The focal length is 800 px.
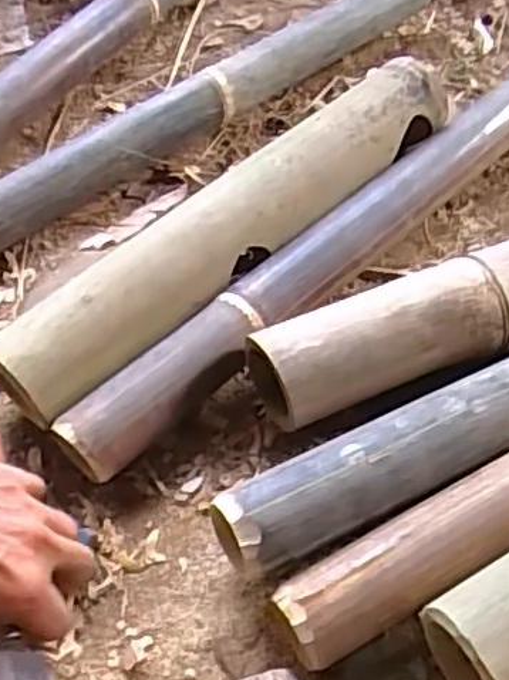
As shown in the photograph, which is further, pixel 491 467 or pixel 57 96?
pixel 57 96

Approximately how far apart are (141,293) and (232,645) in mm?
263

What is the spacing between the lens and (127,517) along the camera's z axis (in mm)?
586

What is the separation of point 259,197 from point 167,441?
215 millimetres

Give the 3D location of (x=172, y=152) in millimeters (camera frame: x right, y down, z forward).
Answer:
(-84, -192, 823)

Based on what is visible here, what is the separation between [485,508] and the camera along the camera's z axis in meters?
0.53

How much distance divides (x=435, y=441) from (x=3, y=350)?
0.31 m

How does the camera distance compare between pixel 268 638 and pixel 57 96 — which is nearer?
pixel 268 638

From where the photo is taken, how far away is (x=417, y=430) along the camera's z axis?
55.2cm

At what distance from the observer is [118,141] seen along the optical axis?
76.3 cm

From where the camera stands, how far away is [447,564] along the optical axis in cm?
50.5

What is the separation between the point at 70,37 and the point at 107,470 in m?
0.51

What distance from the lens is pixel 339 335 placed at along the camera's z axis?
580 millimetres

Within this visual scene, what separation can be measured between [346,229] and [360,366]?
0.524 ft

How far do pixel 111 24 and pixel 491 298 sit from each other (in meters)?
0.54

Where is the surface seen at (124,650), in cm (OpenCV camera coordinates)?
(-8.6, 20.6, 52.8)

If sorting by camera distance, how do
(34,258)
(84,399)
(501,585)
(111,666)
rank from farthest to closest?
(34,258) → (84,399) → (111,666) → (501,585)

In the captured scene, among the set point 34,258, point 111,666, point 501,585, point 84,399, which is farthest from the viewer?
point 34,258

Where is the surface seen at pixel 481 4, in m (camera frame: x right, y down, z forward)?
(0.291, -0.430, 1.025)

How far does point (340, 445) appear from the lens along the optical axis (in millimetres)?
545

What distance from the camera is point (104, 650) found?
1.737 ft

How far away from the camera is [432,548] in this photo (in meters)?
0.51

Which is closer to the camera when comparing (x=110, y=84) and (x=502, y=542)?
(x=502, y=542)
